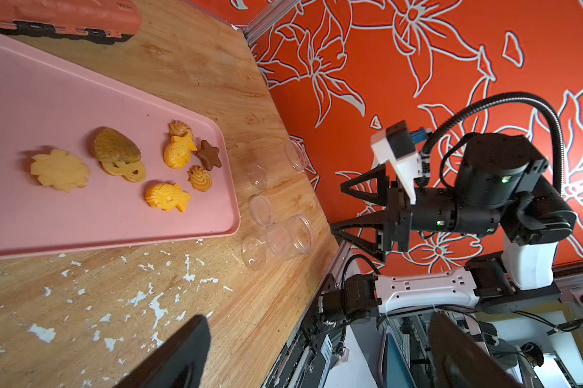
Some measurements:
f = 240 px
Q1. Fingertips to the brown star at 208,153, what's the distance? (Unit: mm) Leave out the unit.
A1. 395

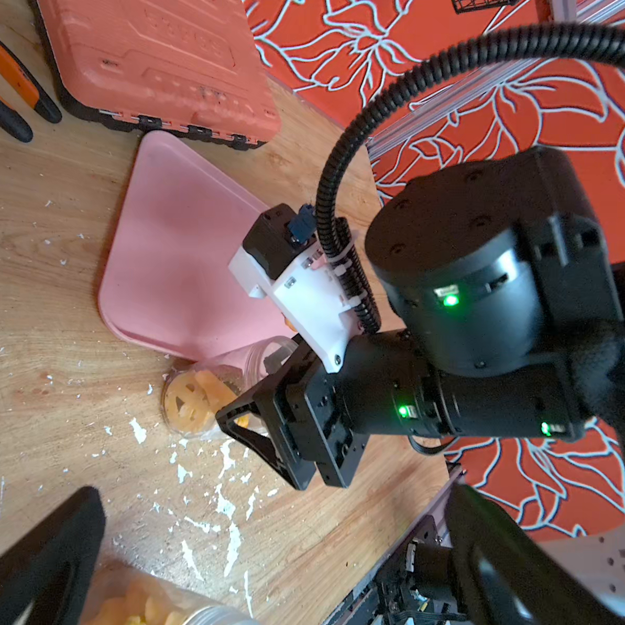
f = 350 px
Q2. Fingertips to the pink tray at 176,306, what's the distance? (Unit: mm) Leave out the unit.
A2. 271

